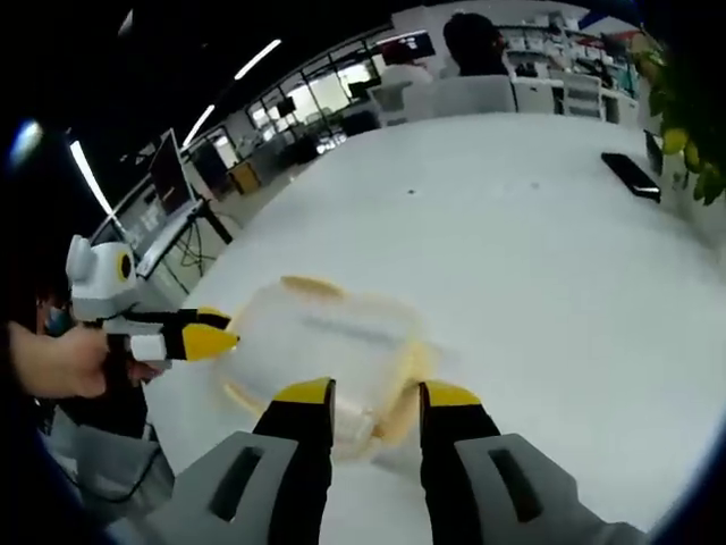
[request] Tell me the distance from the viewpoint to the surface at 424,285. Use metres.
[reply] Around 0.246 m.
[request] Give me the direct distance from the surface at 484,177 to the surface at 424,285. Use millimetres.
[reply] 243 mm
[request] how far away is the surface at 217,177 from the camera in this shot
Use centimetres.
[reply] About 411.7 cm.
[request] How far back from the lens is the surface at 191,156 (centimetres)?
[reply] Approximately 360.3 cm.
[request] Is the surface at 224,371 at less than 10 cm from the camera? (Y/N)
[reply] N
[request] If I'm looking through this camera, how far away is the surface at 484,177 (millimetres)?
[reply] That's 349 mm.
